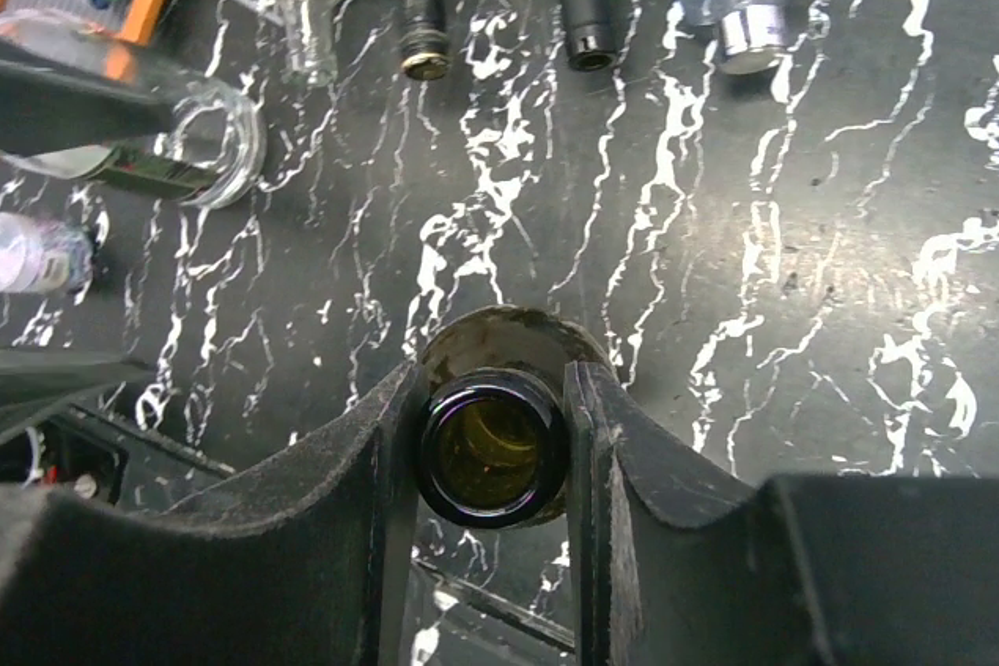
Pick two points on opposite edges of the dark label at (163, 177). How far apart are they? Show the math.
Physical span ~ 7.0 cm
Edge pixels: (103, 163), (207, 188)
Span in pixels = sqrt((207 - 103)**2 + (188 - 163)**2) = 107 px
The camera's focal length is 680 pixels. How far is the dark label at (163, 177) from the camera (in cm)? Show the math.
Depth = focal length * physical span / span in pixels = 680 * 7.0 / 107 = 44.5 cm
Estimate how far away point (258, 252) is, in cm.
49.0
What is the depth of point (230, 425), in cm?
48.9
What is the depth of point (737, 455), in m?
0.375
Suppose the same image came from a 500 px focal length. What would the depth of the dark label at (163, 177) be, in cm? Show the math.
Depth = focal length * physical span / span in pixels = 500 * 7.0 / 107 = 32.7 cm
